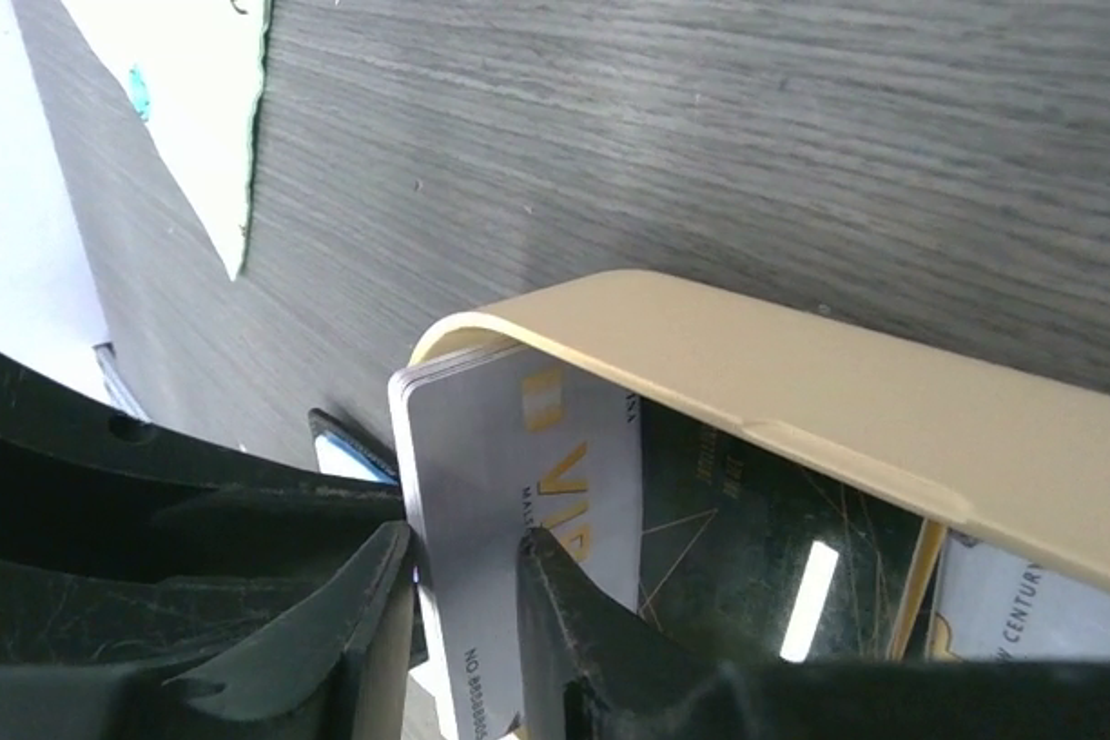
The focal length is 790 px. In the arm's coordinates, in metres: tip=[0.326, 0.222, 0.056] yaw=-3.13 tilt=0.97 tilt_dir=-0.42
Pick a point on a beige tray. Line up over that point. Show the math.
Beige tray: at (1089, 479)
Going straight down, the gripper lands at: (636, 461)
Offset right in the picture ~ 0.083 m
Offset up in the picture ~ 0.049 m (as if seen from straight overhead; perspective puts the point's pixel below the landing spot)
Picture right, in the arm's axes = (cos(yaw), sin(yaw)) = (cos(-3.13), sin(-3.13)) = (-1.000, -0.012)
Picture up, in the arm's axes = (-sin(yaw), cos(yaw)) = (0.012, -1.000)
Move = offset right * picture right + offset up * picture up = 0.083 * (-1.000, -0.012) + 0.049 * (0.012, -1.000) = (-0.082, -0.050) m
New position = tip + move = (0.326, 0.222) + (-0.082, -0.050) = (0.244, 0.172) m
Length of the move = sqrt((-0.082)**2 + (-0.050)**2) = 0.096 m
Lined up before moving (within 0.02 m)? 0.096 >= 0.02, so no
